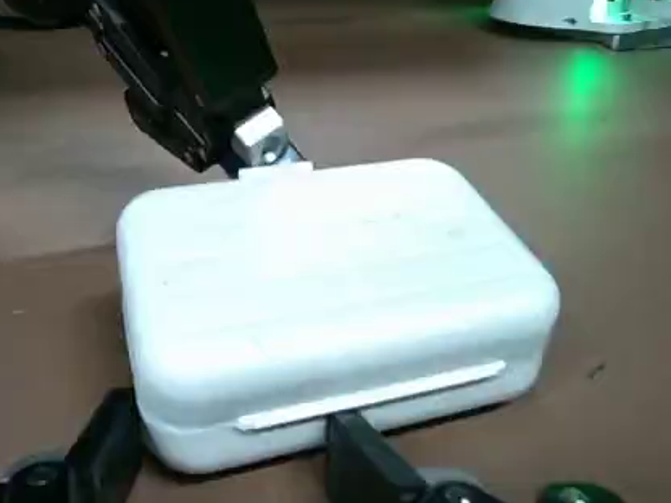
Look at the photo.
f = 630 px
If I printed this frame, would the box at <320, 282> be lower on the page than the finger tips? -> no
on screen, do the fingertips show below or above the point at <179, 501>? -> above
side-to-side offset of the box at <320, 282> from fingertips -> 19 mm right
